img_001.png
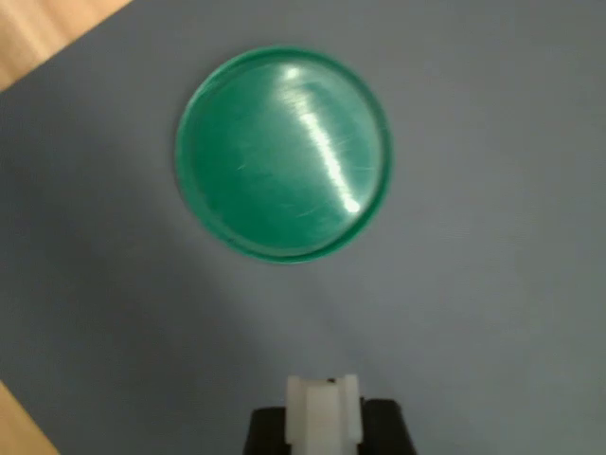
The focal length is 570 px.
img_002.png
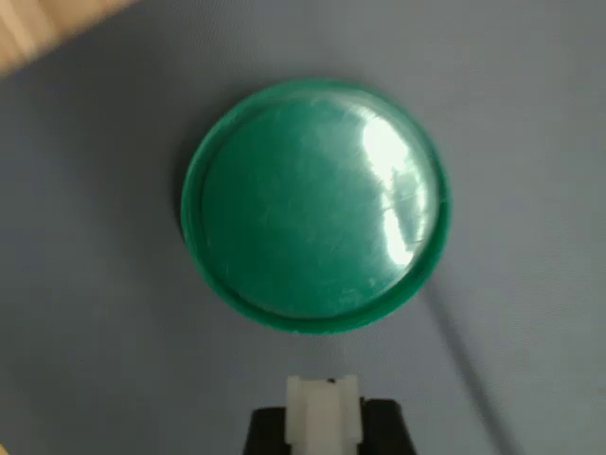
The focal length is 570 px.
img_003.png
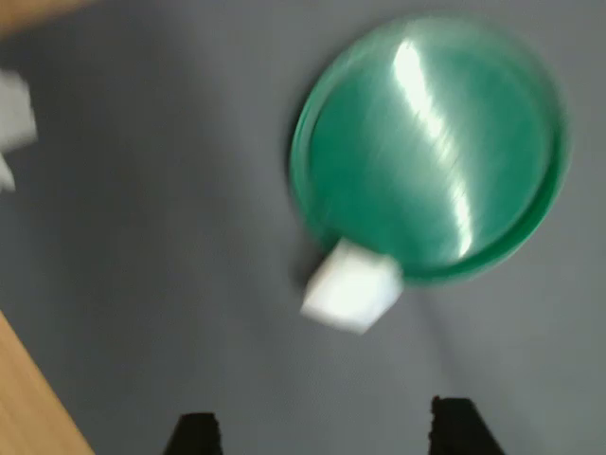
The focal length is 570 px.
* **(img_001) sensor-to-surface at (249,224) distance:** 24.2 centimetres
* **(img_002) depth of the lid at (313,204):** 19.1 centimetres
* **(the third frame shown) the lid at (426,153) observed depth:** 18.4 centimetres
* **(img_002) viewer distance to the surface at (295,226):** 19.4 centimetres
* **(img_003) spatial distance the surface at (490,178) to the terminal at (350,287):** 5.8 centimetres
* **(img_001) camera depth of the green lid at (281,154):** 24.1 centimetres
